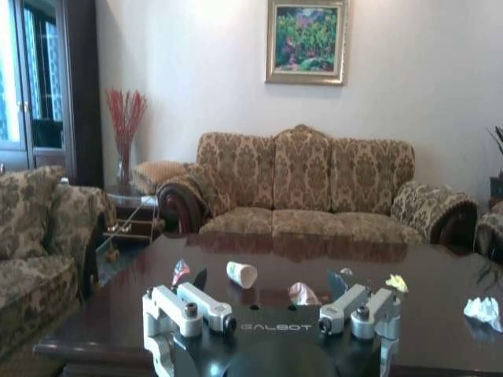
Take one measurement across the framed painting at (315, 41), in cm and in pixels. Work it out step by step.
Actual span ≈ 78.5 cm
Edges: (267, 40), (345, 42)
Span in the image = √((345 − 267)² + (42 − 40)²) = 78 px
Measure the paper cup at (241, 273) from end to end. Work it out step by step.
Actual span ≈ 12.1 cm
Edges: (226, 266), (255, 280)
Span in the image = √((255 − 226)² + (280 − 266)²) = 32 px
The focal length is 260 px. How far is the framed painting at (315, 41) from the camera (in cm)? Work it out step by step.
Depth = focal length × actual span / span in the image = 260 × 78.5 / 78 = 261.7 cm
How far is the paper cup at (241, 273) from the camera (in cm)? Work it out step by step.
Depth = focal length × actual span / span in the image = 260 × 12.1 / 32 = 98.3 cm
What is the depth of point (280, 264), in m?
1.115
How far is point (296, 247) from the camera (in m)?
1.314
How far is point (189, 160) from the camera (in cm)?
276.8
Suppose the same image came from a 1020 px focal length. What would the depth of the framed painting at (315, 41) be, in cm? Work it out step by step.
Depth = focal length × actual span / span in the image = 1020 × 78.5 / 78 = 1026.5 cm
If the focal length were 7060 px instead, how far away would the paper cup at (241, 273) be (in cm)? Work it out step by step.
Depth = focal length × actual span / span in the image = 7060 × 12.1 / 32 = 2669.6 cm
